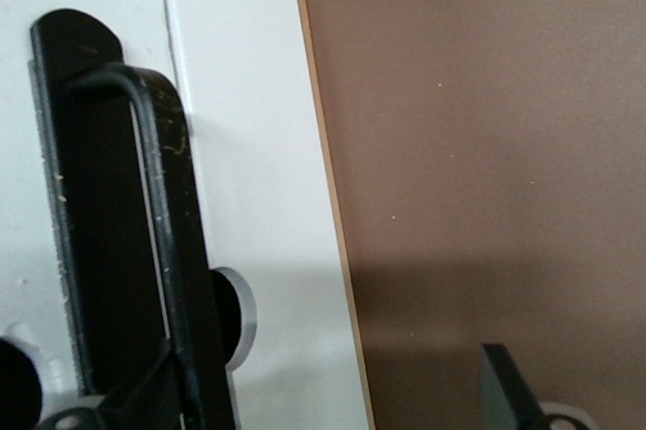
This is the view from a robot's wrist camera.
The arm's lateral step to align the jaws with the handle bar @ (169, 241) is 4 centimetres left.
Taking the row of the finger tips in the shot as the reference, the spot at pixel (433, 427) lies below it.
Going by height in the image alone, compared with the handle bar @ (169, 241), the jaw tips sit lower.
